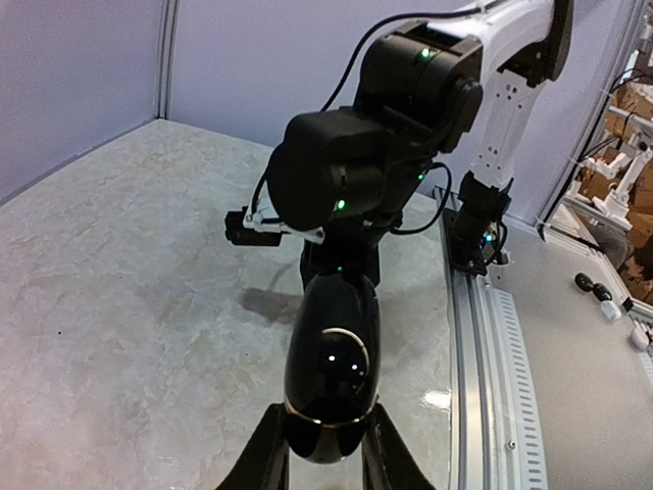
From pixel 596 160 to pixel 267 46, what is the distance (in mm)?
1165

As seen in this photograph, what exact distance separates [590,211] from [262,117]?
1.18 metres

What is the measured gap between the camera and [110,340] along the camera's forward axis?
0.981 feet

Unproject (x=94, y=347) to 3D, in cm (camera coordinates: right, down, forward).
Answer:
(-23.0, 10.7, 28.6)

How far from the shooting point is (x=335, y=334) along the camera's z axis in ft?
0.26

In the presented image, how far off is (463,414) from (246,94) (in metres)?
0.78

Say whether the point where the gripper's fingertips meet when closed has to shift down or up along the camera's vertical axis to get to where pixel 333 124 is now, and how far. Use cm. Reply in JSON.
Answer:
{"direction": "up", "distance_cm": 12.1}

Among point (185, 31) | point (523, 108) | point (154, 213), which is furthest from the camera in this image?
point (185, 31)

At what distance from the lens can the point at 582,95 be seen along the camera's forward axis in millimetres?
580

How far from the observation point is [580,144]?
24.79 inches

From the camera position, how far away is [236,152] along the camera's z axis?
69.8 cm

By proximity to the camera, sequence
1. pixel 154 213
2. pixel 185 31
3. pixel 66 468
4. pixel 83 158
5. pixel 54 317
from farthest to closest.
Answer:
1. pixel 185 31
2. pixel 83 158
3. pixel 154 213
4. pixel 54 317
5. pixel 66 468

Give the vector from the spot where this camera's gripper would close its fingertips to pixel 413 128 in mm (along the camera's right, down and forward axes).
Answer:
(59, -127, 124)

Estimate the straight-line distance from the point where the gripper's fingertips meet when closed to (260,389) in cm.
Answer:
23.8

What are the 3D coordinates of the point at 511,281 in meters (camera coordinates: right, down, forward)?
(0.333, 0.072, 0.552)

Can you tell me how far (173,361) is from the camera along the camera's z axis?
0.30 m

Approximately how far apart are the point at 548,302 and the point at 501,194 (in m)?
0.22

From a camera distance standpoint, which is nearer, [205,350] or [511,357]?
[205,350]

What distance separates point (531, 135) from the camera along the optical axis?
66.8 cm

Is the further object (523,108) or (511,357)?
(511,357)

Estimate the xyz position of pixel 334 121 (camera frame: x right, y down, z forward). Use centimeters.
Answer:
(0.6, -7.1, 20.2)

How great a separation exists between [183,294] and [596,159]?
1359 millimetres

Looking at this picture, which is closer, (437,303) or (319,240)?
(319,240)

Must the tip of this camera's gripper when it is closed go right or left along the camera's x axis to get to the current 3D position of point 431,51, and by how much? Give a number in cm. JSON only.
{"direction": "right", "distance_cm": 7.1}

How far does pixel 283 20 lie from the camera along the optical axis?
0.66 metres

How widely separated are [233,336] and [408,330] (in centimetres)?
20.9

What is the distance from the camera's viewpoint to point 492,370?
38.0 centimetres
